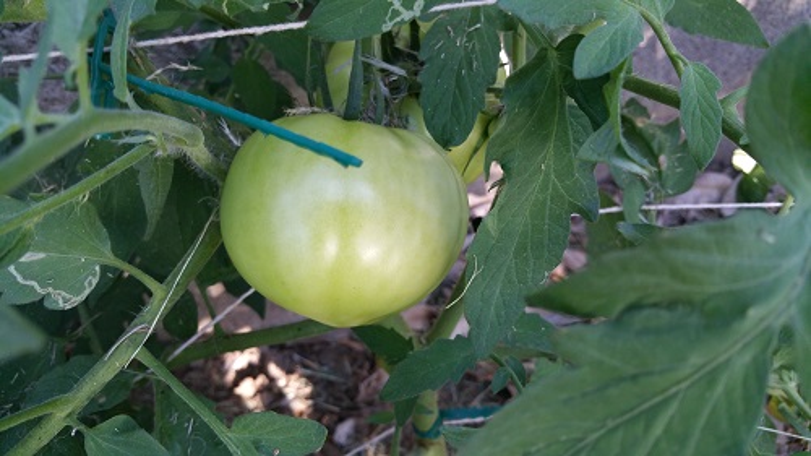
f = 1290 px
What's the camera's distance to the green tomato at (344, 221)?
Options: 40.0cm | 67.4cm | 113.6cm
40.0cm
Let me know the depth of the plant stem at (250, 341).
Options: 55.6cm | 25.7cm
55.6cm
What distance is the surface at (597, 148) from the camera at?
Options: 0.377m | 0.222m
0.377m
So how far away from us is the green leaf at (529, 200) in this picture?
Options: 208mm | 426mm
426mm
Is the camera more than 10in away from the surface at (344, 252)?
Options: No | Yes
Yes
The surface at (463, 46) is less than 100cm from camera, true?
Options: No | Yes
Yes
